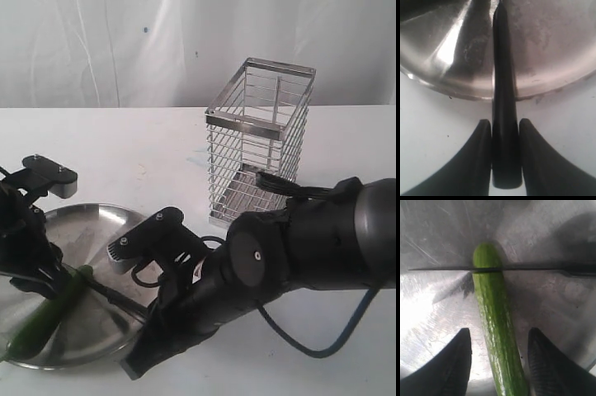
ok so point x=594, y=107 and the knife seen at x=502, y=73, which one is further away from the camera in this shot The more distant is point x=594, y=107.
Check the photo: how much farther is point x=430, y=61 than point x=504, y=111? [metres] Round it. Just about 0.04 meters.
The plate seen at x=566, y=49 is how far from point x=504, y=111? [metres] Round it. My estimate is 0.08 meters.
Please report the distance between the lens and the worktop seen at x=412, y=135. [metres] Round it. I'd say 0.17 meters.
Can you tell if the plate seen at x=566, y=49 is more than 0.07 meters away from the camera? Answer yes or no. yes
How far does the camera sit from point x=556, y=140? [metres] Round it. It's 0.16 meters away.
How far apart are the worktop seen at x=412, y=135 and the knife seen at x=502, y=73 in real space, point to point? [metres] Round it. Approximately 0.09 meters.
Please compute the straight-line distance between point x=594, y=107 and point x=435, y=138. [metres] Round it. approx 0.13 meters
